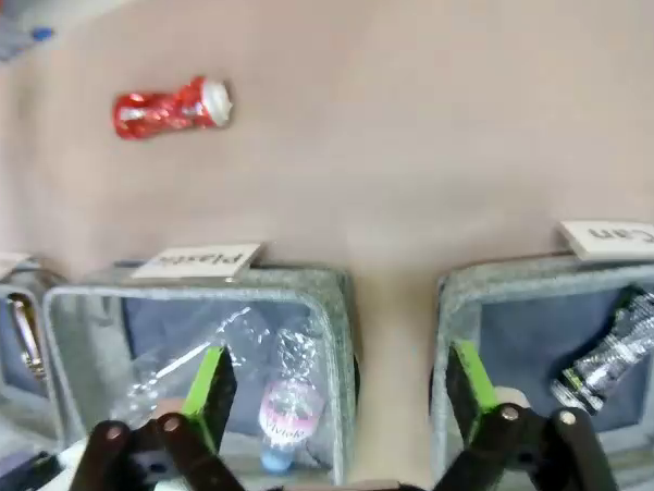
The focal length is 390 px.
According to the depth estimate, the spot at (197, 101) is 338 mm from the camera.
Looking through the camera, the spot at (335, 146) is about 362 mm away.
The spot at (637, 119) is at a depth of 290 mm.
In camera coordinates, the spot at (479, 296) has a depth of 257 mm.
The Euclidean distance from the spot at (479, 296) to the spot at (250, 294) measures 162 mm.
